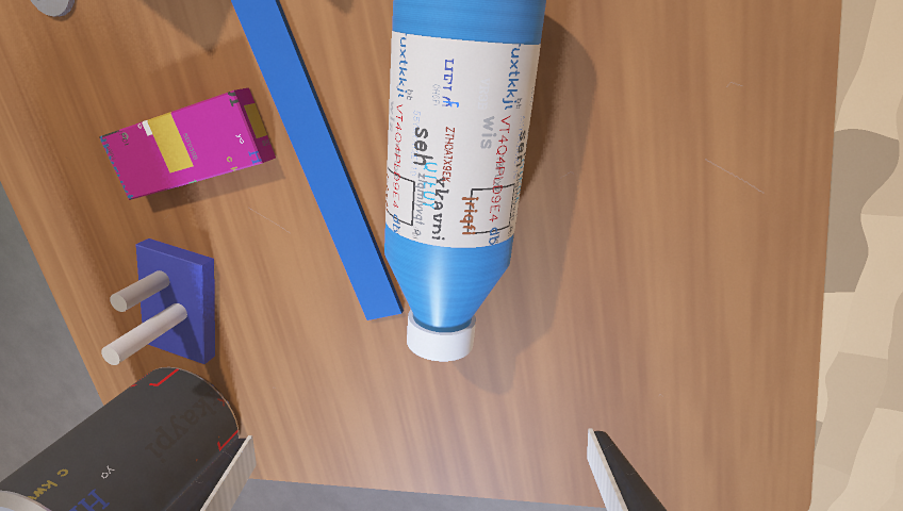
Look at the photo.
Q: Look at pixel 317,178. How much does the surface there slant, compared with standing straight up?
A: Approximately 90°.
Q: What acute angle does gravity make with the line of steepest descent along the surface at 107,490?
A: Approximately 0°.
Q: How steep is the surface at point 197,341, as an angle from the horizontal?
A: Approximately 1°.
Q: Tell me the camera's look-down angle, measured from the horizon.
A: Approximately 62°.
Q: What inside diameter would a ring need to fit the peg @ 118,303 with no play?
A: Approximately 0.4 inches.
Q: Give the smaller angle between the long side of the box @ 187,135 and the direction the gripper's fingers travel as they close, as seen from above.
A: Approximately 15°.
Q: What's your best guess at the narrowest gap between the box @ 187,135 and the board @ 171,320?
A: Approximately 1.0 inches.
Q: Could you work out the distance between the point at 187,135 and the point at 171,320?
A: Approximately 4.0 inches.
